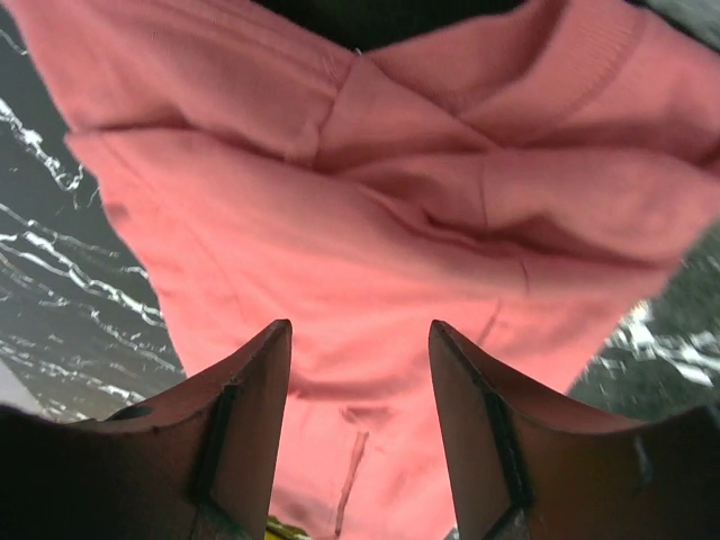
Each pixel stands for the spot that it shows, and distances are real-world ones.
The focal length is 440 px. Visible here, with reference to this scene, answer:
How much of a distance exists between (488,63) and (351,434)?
0.250 m

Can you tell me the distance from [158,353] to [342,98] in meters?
0.292

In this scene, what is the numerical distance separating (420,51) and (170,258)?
16.4 centimetres

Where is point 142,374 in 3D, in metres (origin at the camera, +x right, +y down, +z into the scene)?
(-0.202, 0.090, 0.398)

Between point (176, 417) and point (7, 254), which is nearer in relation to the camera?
point (176, 417)

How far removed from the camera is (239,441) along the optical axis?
0.292 feet

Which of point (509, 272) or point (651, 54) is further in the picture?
point (509, 272)

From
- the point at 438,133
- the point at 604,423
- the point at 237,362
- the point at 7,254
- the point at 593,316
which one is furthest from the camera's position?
the point at 7,254

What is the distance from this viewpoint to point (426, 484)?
33.4 centimetres

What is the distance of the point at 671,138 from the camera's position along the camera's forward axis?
0.126 m

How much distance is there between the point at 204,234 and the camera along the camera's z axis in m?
0.202

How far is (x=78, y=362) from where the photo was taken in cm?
43.6

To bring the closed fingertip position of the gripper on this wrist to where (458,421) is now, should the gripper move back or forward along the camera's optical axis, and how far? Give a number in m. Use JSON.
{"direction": "back", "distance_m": 0.041}

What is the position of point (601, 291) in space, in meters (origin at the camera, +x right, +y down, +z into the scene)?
(0.082, 0.006, 0.151)

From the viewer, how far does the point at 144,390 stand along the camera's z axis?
16.79 inches

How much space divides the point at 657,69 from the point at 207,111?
0.142m

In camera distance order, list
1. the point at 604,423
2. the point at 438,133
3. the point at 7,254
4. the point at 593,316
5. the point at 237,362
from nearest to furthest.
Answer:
the point at 604,423 < the point at 237,362 < the point at 438,133 < the point at 593,316 < the point at 7,254

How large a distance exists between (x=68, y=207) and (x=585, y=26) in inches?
10.81

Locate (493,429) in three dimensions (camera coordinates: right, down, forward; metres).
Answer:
(0.023, 0.028, 0.079)

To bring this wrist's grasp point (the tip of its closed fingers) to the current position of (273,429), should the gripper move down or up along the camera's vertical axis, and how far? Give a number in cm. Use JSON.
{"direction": "down", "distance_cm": 2.3}

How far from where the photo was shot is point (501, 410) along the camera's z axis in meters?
0.078

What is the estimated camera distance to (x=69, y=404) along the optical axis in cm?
55.3

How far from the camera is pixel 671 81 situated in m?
0.117

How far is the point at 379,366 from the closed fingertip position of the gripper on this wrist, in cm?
8.9

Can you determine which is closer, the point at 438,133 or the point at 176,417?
the point at 176,417

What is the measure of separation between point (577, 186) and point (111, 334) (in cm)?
36.4

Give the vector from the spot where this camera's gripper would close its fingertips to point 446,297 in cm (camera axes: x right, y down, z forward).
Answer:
(3.5, -1.0, 2.9)
